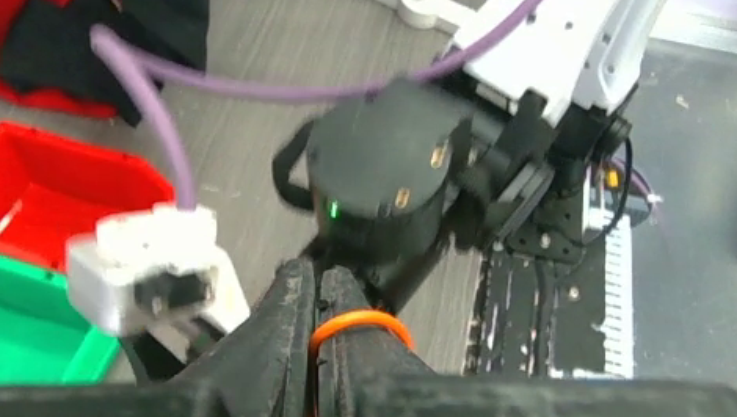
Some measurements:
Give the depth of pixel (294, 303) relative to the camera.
11.4 cm
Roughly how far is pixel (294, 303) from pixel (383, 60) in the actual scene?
68.9 cm
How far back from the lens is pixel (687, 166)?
72.4 cm
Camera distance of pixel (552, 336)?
59.7 cm
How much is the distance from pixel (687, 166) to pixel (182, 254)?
63.0 cm
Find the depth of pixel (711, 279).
64.6 cm
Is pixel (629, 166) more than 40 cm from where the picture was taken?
yes
